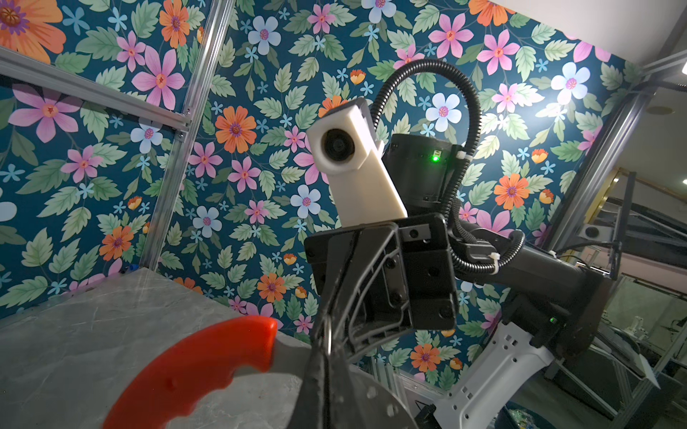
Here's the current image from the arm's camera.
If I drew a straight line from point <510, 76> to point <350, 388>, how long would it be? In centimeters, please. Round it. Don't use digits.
seventy-nine centimetres
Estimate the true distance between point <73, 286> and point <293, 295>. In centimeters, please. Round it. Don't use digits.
fifty-one centimetres
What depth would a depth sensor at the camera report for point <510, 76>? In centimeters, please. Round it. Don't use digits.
sixty centimetres
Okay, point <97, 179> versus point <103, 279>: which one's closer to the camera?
point <97, 179>
